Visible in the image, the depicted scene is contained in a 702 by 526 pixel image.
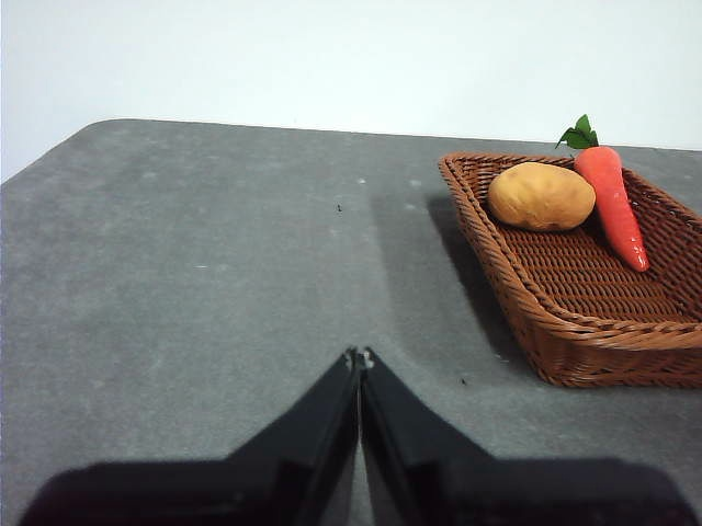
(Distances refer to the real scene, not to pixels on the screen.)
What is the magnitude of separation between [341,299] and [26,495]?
21.6 cm

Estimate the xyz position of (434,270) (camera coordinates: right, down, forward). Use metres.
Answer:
(0.064, 0.005, 0.419)

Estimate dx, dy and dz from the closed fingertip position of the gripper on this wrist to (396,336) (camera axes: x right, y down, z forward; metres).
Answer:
(0.026, 0.023, 0.207)

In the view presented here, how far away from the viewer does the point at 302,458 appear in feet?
0.255

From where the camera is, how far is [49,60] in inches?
26.59

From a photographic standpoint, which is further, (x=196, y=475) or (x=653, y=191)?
(x=653, y=191)

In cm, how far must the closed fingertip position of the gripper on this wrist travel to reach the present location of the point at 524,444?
17.9

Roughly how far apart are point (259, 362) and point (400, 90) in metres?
0.542

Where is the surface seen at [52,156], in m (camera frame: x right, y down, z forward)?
(-0.353, -0.124, 0.576)

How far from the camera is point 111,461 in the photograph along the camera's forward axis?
0.790 feet

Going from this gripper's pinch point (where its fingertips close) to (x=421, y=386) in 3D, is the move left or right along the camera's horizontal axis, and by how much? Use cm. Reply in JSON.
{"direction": "right", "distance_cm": 3.8}

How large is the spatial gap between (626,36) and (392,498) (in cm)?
81.9

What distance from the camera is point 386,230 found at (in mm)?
477

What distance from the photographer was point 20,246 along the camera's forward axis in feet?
1.308

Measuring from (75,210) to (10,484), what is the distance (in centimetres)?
29.5

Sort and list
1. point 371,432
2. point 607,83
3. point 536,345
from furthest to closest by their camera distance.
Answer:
1. point 607,83
2. point 536,345
3. point 371,432

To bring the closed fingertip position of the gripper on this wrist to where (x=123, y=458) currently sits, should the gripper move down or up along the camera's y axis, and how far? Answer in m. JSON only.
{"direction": "down", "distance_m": 0.068}

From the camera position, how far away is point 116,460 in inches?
9.51

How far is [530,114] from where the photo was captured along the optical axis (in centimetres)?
76.4

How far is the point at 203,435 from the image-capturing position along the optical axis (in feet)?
0.845

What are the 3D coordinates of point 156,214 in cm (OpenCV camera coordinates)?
(-18.9, -4.6, 46.5)

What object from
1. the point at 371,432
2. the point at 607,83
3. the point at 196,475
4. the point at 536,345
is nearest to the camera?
the point at 196,475

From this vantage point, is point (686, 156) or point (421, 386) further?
point (686, 156)

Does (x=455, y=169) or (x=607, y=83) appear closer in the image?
(x=455, y=169)

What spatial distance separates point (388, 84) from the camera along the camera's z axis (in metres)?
0.724

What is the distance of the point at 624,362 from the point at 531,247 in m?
0.177

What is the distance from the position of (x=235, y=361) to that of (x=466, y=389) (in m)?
0.142
